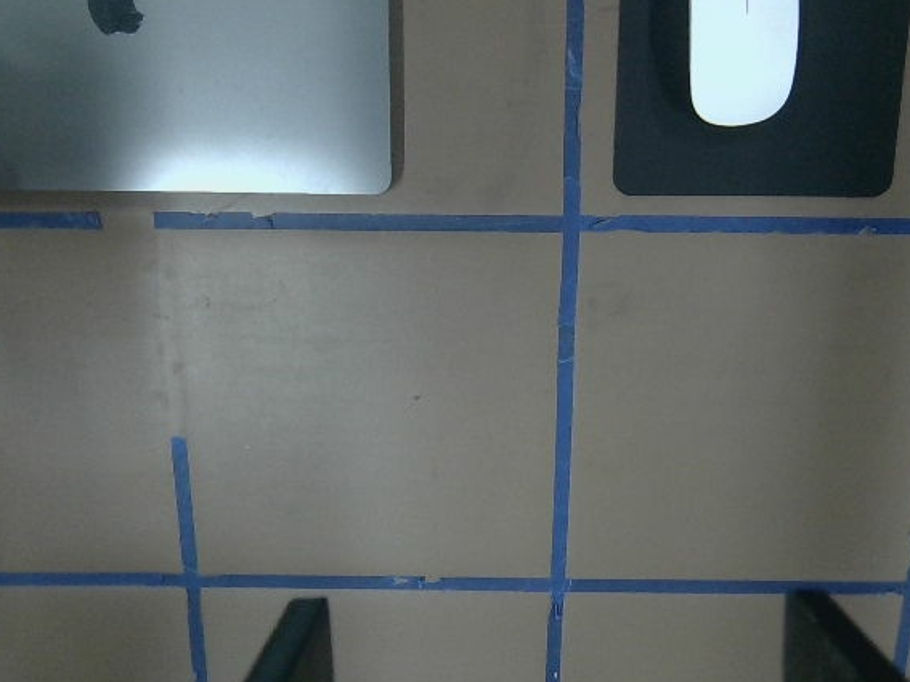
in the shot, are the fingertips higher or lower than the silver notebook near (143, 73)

lower

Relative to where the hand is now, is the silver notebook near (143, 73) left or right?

left

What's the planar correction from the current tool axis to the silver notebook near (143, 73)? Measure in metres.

0.213 metres left, then 0.180 metres up

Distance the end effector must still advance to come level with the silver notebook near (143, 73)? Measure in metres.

0.282 metres

